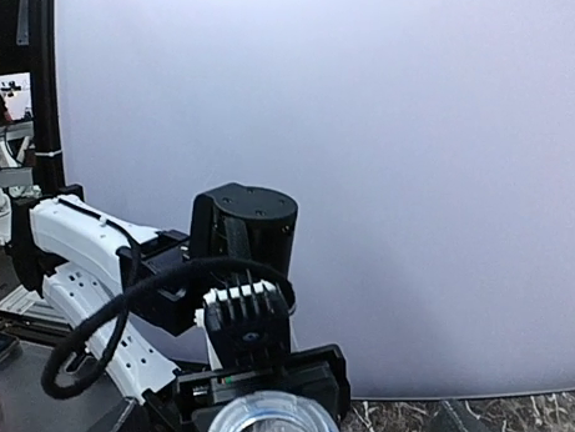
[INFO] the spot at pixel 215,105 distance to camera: 53.1cm.
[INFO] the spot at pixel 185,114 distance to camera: 53.9cm.
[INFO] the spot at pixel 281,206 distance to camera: 27.6cm.
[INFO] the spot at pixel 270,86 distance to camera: 51.7cm.
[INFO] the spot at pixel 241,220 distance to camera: 25.7cm.
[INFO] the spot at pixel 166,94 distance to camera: 53.2cm.
